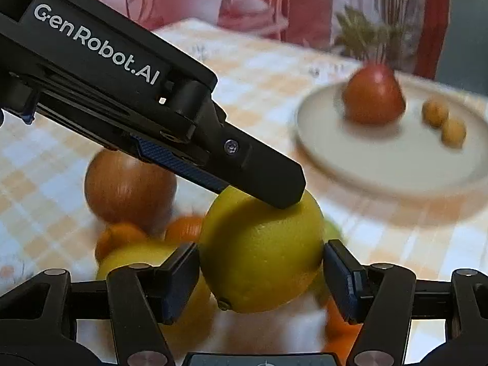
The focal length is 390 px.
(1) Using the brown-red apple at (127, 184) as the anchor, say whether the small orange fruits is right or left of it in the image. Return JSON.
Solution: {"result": "right"}
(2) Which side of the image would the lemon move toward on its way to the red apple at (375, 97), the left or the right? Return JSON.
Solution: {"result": "right"}
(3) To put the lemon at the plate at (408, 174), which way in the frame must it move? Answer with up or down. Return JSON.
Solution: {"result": "up"}
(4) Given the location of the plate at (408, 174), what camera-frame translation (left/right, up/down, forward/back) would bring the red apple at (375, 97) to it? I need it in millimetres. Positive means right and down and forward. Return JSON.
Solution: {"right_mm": 21, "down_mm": 70, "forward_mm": -28}
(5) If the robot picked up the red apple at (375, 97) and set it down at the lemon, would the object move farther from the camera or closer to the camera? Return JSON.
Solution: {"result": "closer"}
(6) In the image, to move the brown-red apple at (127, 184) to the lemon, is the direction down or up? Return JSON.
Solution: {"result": "down"}
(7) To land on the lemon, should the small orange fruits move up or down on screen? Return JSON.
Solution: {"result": "down"}
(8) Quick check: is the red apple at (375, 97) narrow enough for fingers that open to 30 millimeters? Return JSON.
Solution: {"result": false}
